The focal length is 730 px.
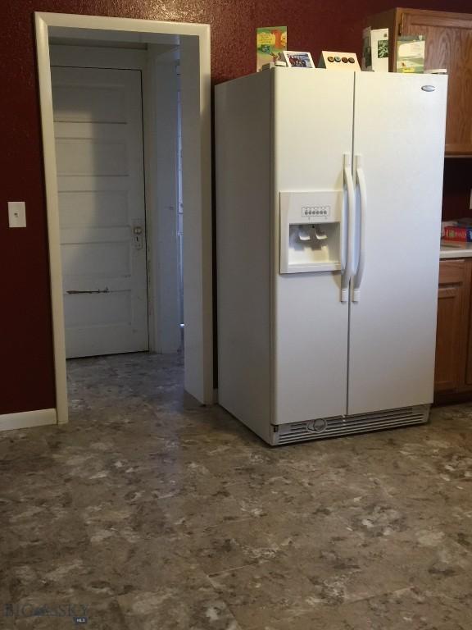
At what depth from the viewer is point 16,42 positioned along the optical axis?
3500mm

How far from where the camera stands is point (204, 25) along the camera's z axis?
12.5 ft

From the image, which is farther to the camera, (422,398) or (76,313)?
(76,313)

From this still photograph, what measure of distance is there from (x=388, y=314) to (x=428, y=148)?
32.9 inches

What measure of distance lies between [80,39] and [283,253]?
8.20ft

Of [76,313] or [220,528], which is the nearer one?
[220,528]

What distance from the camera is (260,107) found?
337 cm

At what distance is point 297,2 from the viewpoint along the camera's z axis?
395cm

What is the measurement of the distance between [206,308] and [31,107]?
4.52ft

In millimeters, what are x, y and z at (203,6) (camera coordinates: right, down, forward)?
(-168, -1594, 3791)

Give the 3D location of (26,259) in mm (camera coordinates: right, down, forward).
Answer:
(-1057, -279, 3693)

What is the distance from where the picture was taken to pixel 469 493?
120 inches

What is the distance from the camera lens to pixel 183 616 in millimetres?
2230

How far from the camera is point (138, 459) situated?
3.42 m

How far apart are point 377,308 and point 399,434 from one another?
26.4 inches

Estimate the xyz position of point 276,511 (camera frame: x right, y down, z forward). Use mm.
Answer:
(161, 779, 2904)

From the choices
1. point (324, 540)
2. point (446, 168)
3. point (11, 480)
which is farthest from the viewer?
point (446, 168)

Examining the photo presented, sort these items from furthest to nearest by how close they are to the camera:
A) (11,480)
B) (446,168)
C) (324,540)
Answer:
1. (446,168)
2. (11,480)
3. (324,540)

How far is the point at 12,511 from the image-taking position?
2.91 m

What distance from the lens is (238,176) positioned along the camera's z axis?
3.66 m

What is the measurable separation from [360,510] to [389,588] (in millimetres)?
543

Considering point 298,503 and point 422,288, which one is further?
point 422,288

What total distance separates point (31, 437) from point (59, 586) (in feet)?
4.67
